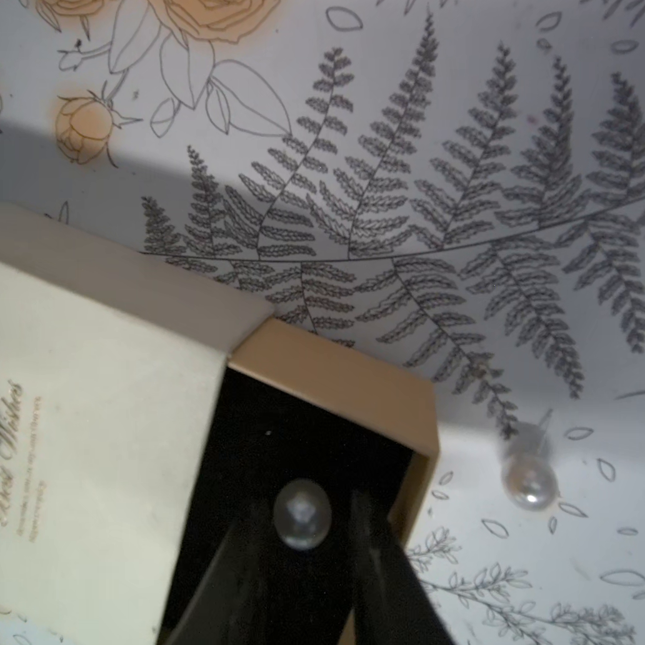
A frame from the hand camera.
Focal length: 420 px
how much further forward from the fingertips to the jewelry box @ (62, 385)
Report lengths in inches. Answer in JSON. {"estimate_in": 0.5}
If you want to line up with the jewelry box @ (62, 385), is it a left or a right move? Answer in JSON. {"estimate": "left"}
